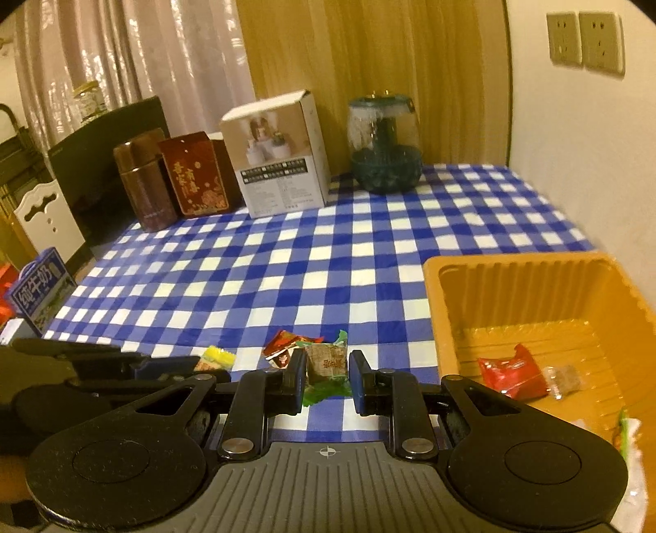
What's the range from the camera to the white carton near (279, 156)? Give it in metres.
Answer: It's about 0.438 m away.
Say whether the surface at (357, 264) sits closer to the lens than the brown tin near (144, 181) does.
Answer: yes
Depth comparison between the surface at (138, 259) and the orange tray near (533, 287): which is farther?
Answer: The farther one is the surface at (138, 259).
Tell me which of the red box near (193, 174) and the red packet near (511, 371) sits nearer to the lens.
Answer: The nearer one is the red packet.
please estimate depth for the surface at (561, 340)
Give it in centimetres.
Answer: 22.3 cm or so.
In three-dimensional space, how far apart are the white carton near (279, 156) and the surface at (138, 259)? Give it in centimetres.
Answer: Around 30.4 cm.
